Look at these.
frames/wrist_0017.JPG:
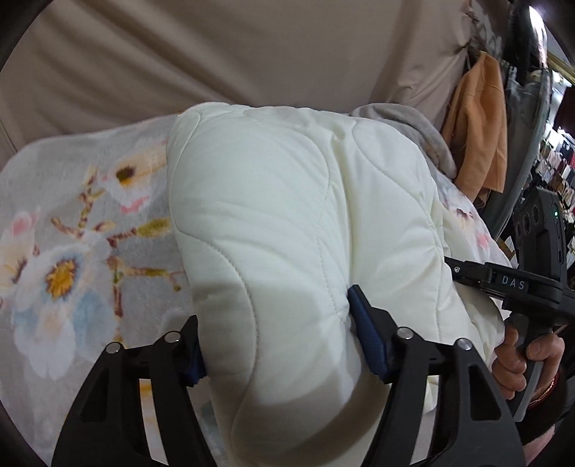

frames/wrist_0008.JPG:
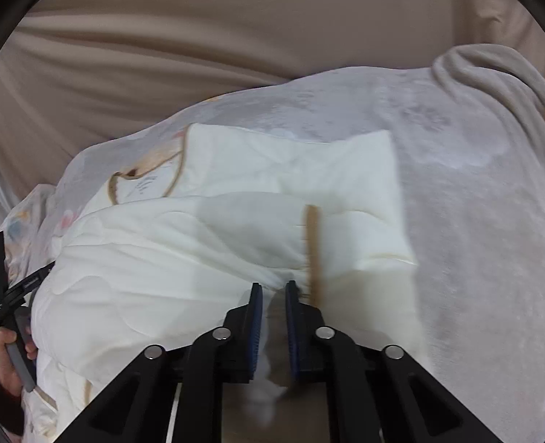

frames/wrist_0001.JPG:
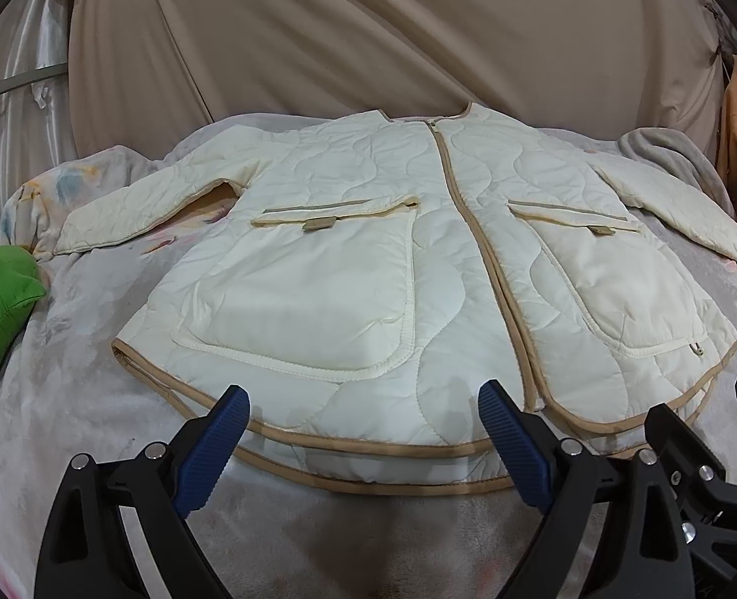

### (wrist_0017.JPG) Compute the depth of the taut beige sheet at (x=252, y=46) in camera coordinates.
309 mm

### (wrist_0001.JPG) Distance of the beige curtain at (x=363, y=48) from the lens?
407 mm

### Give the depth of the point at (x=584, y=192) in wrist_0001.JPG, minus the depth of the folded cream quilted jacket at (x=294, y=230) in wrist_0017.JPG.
237 mm

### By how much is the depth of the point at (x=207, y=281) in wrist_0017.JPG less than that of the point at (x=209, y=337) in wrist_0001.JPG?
108 mm

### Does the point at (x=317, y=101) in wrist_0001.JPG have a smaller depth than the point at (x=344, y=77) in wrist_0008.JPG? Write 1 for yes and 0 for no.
0

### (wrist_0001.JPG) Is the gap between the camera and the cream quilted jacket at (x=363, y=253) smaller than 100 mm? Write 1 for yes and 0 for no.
0

